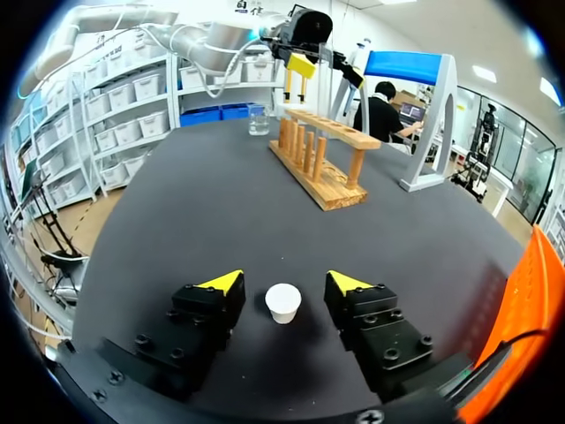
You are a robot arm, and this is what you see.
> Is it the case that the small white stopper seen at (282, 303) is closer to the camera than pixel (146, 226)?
yes
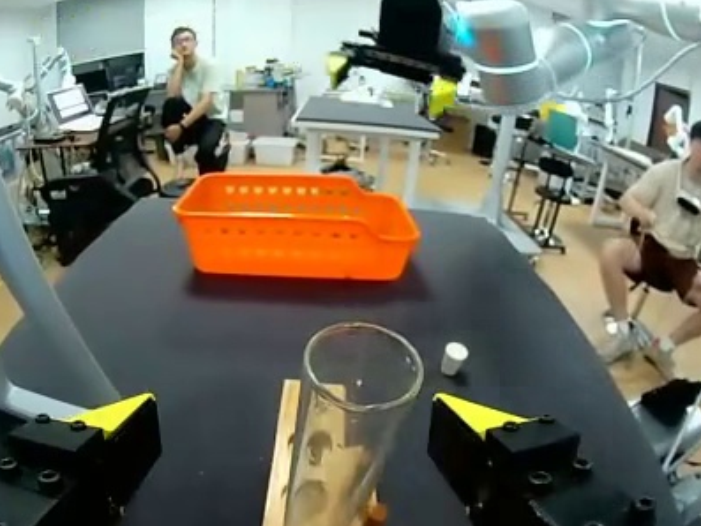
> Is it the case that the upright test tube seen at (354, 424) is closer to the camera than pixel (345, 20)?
yes
